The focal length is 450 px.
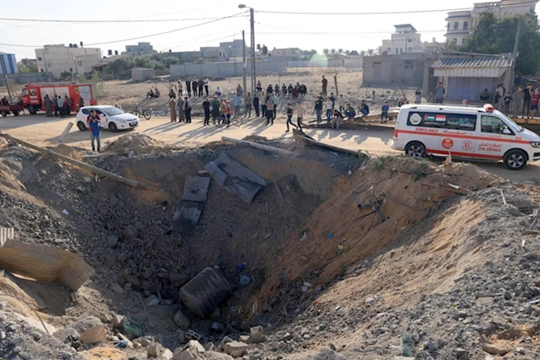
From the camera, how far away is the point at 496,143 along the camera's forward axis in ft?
44.7

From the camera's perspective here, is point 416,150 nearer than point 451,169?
No

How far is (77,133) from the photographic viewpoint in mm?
22331

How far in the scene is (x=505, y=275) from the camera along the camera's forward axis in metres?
6.41

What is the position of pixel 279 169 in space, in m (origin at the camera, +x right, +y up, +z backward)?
(0.30, 0.32, -13.56)

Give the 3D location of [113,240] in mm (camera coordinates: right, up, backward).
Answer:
(-4024, -1558, -11609)

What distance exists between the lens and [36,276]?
907cm

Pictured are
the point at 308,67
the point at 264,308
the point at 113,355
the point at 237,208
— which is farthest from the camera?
the point at 308,67

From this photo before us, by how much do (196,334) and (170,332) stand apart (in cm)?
56

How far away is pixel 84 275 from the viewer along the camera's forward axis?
30.9ft

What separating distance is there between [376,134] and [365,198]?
9.04m

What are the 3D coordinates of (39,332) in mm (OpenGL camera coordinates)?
(-3232, -2147, -6340)

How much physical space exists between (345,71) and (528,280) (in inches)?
2396

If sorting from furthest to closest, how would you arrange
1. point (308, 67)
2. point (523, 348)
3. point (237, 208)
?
point (308, 67)
point (237, 208)
point (523, 348)

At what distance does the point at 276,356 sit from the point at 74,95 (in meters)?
26.7

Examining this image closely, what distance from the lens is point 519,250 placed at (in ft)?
22.8

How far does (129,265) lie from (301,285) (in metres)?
4.37

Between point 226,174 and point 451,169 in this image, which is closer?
point 451,169

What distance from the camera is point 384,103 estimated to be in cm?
2934

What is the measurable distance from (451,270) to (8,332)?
22.2 feet

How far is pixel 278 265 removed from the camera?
1133 cm

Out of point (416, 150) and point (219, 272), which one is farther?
point (416, 150)

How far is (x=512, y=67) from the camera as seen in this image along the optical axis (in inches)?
1007
